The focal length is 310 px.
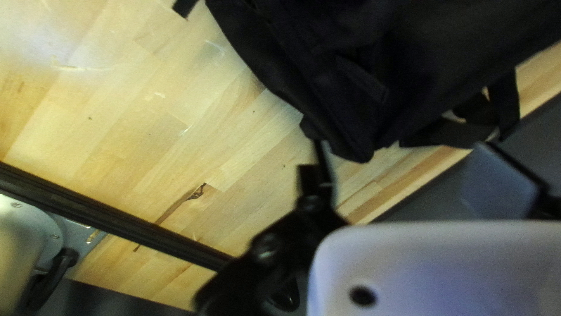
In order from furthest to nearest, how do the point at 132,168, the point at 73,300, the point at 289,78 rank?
the point at 73,300 → the point at 132,168 → the point at 289,78

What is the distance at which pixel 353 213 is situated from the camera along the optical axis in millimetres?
423

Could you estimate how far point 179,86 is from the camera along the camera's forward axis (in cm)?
27.5

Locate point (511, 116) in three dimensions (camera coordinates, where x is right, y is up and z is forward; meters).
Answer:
(0.238, 0.037, 0.310)

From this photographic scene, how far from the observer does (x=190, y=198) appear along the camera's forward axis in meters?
0.358

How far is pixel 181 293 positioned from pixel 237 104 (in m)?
0.337

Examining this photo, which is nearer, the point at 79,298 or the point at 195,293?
the point at 79,298

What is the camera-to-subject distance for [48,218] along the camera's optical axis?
1.084 ft

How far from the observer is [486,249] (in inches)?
2.85

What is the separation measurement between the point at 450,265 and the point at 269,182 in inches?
11.74

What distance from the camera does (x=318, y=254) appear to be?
76 millimetres

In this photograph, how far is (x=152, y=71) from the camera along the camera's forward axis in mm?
263

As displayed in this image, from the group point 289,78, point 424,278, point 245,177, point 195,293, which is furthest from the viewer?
point 195,293

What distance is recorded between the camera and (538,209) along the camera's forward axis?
0.370 feet

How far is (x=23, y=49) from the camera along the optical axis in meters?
0.237

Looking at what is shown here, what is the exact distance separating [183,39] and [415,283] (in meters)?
0.245

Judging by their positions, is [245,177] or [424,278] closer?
[424,278]

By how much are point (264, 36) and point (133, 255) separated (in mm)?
332

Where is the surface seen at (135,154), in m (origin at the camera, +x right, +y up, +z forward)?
(-0.142, -0.002, 0.310)

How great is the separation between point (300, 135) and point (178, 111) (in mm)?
127

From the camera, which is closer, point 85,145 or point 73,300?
point 85,145

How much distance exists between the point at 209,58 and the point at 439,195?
35.6 centimetres

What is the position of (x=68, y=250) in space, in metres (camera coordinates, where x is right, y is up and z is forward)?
(-0.251, -0.118, 0.371)
